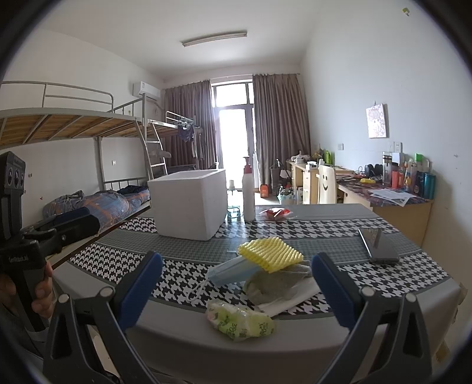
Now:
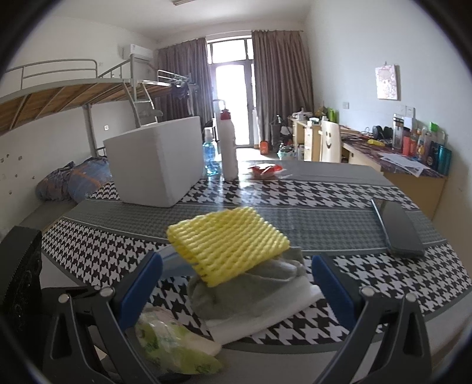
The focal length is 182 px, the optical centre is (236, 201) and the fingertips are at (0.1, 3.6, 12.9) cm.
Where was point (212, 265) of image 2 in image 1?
[272, 262]
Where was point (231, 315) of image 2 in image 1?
[274, 300]
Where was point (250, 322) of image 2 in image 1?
[285, 303]
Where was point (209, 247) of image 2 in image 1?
[265, 254]
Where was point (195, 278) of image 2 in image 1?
[249, 280]
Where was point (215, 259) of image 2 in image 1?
[270, 259]
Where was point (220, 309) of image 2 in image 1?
[267, 296]
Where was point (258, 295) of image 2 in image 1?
[290, 283]
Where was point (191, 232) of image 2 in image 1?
[253, 247]
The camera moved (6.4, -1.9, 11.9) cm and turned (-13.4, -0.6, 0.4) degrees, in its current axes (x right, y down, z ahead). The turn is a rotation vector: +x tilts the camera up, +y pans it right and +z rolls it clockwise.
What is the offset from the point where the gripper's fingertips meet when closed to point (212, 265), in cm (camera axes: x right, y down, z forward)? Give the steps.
In image 1: (272, 262)
Lens distortion: small
Without the rotation = (272, 262) rotated by (13.4, 0.6, -0.4) degrees = (272, 217)
Shift in x = 272 - 212 = 60 px
Pixels from centre = 272 - 236 = 36 px
Depth = (focal length × move right - pixels from centre × move ahead) / shift = (182 × 6.4 - 36 × 11.9) / 60 = (1164.8 - 428.4) / 60 = 736.4 / 60 = 12.3 cm
Right of the camera ≈ -1.7 cm
Down from the camera ≈ 4.5 cm
Offset = (right, down, depth) - fingertips = (-1.7, 4.5, 12.3) - (0.1, 3.6, 12.9) = (-1.8, 0.9, -0.6) cm
Is that point where the fingertips would close? yes
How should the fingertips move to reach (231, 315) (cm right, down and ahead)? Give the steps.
In image 1: (274, 300)
Lens distortion: large, but it mostly cancels out here
Without the rotation = (274, 300) rotated by (13.4, 0.6, -0.4) degrees = (273, 250)
Shift in y = 250 - 315 = -65 px
Pixels from centre = 250 - 201 = 49 px
Depth = (focal length × move down - pixels from centre × move ahead) / shift = (182 × (-1.9) - 49 × 11.9) / (-65) = (-345.8 - 583.1) / (-65) = -928.9 / (-65) = 14.3 cm
Right of the camera ≈ -0.4 cm
Down from the camera ≈ 10.5 cm
Offset = (right, down, depth) - fingertips = (-0.4, 10.5, 14.3) - (0.1, 3.6, 12.9) = (-0.5, 6.9, 1.4) cm
Is that point where the fingertips would close? no
